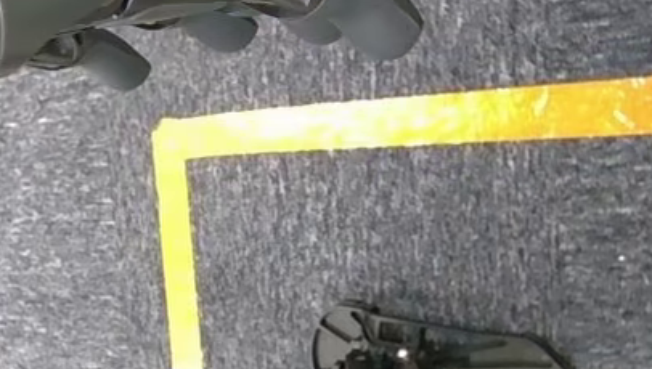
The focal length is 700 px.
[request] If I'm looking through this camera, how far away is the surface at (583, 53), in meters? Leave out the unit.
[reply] 0.524
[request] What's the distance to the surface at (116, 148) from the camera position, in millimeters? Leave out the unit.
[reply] 699
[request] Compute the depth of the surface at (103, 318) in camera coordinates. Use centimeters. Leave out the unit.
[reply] 73.4
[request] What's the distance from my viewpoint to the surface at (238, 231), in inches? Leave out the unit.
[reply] 25.7
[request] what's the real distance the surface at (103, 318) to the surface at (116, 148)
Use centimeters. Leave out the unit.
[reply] 19.0
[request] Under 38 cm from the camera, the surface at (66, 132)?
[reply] no
